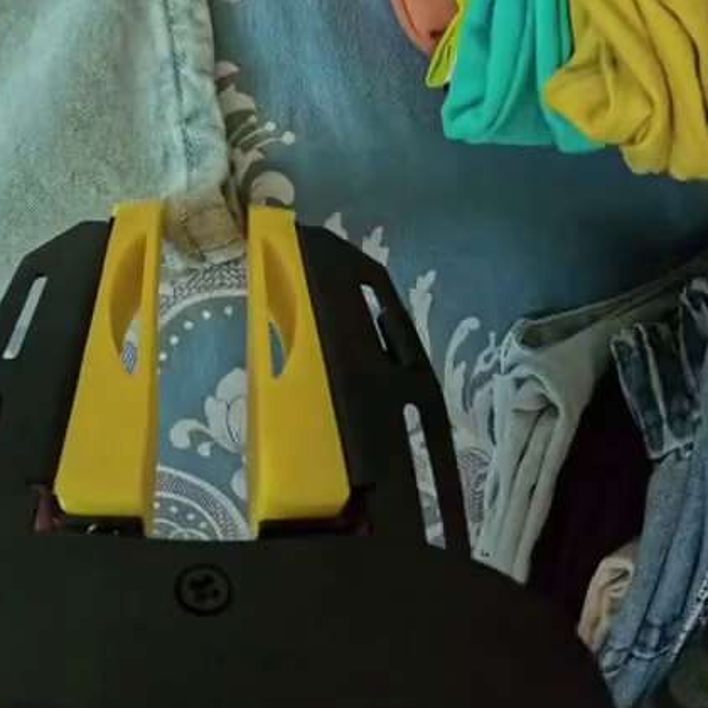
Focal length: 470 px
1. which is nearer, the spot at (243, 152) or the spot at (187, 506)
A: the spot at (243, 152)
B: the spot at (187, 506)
A: the spot at (243, 152)
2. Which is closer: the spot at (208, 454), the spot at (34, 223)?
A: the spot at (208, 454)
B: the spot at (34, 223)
B: the spot at (34, 223)
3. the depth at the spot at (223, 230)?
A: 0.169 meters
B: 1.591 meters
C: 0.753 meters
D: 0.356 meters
A: 0.169 meters
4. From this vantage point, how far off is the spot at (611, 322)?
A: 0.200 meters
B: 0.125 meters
A: 0.200 meters
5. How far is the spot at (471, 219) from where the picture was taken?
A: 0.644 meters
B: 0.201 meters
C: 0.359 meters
B: 0.201 meters
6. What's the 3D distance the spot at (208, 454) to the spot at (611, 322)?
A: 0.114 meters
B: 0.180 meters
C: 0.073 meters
B: 0.180 meters
